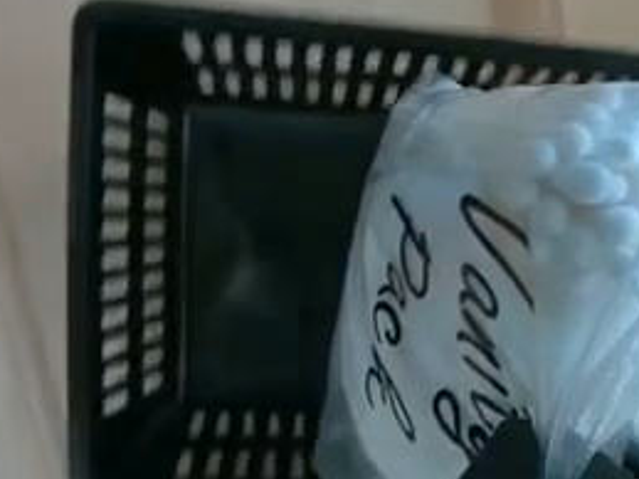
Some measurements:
From this vantage point, how far off is pixel 247,440 (millimeters)? Roughly is fine. Number only.
Answer: 220
What's the distance to pixel 50,277 from the camera position (millimeters)? Roughly is fine. Number only.
Answer: 237
Could you estimate how much farther pixel 243,75 is from the camera than pixel 637,119 (millimeters)? Roughly is fine. Number only.
Answer: 106
Would pixel 593,369 be farther from the viewpoint than pixel 210,332?
Answer: Nope.
Looking at this photo, what's the depth of pixel 581,275 (millimeters)? Roughly is fine. Number only.
Answer: 100
